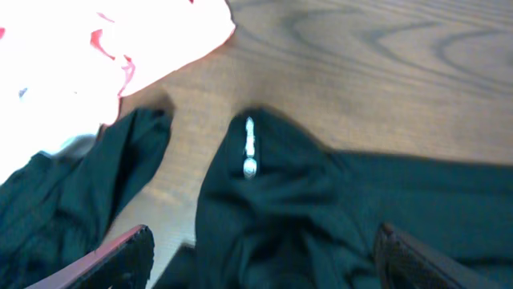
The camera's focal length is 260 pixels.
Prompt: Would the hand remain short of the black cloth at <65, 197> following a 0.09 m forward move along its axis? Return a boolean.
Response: true

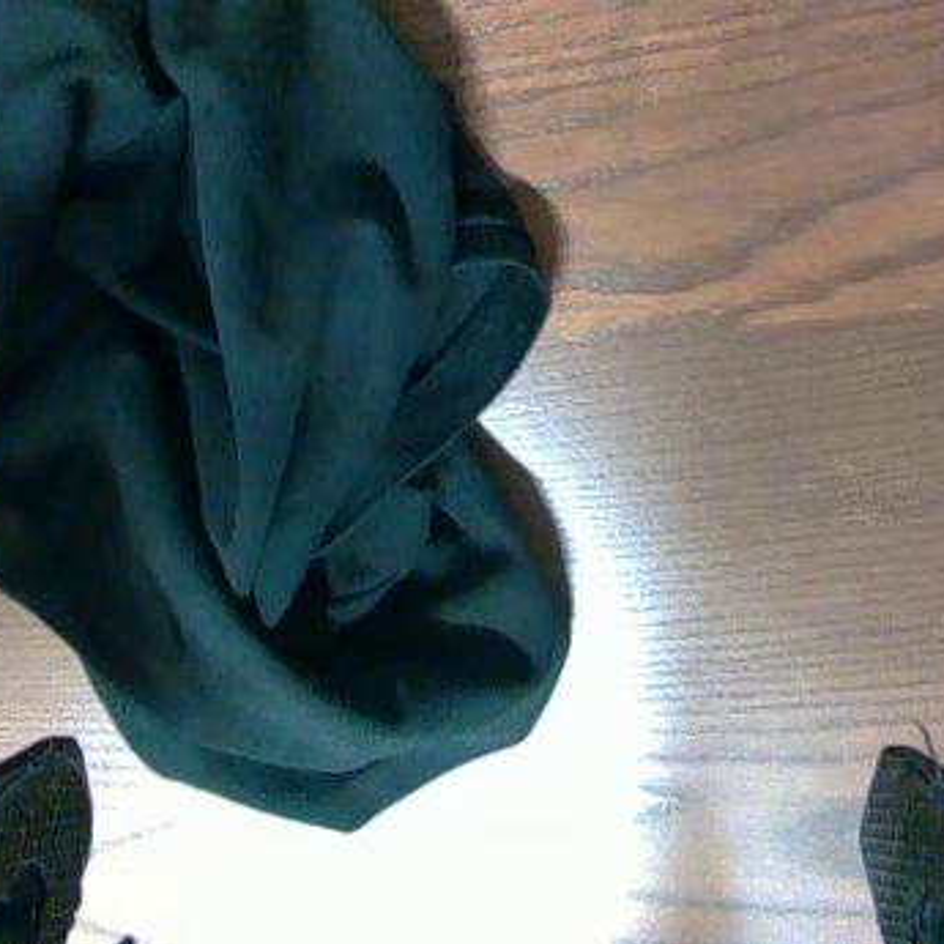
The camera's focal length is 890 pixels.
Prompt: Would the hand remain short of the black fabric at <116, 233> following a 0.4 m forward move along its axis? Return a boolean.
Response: false

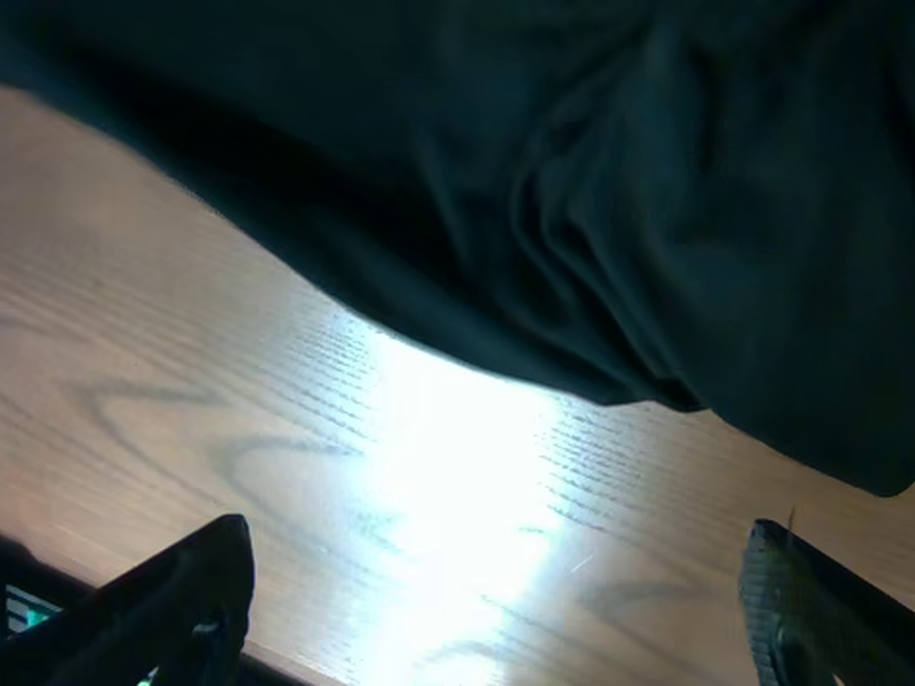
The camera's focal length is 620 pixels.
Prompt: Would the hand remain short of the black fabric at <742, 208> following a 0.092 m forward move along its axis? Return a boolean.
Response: true

